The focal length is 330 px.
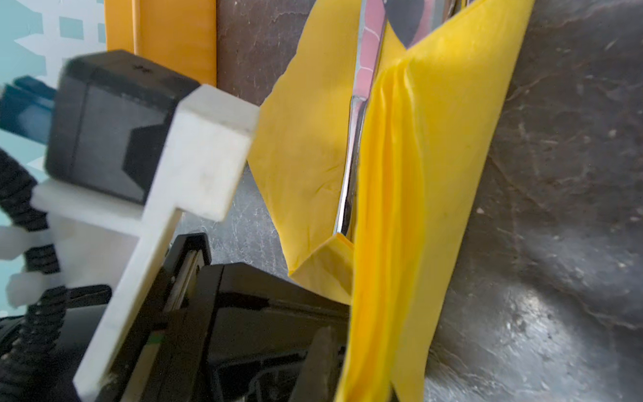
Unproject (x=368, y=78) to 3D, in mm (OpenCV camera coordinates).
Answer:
(22, -54, 148)

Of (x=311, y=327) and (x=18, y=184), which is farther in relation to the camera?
(x=311, y=327)

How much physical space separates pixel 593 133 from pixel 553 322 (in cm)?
5.6

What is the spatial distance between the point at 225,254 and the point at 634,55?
31.3 cm

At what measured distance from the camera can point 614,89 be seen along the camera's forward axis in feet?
0.266

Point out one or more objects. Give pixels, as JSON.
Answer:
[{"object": "knife", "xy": [363, 87]}, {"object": "paper napkin", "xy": [432, 138]}]

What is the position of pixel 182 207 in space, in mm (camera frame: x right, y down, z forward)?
(-37, 1, 92)

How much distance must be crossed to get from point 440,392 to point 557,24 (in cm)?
13.7

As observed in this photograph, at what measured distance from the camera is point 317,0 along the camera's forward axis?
16.7cm

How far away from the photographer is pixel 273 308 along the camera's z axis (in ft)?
0.444

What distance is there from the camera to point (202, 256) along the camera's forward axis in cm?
17.2

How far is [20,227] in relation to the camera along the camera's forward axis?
0.328 ft

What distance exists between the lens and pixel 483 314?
0.400ft

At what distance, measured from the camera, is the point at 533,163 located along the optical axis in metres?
0.100

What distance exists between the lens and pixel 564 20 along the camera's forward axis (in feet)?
0.284

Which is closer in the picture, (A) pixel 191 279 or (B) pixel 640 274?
(B) pixel 640 274

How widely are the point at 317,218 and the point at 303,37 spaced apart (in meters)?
0.099

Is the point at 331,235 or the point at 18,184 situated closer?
the point at 18,184
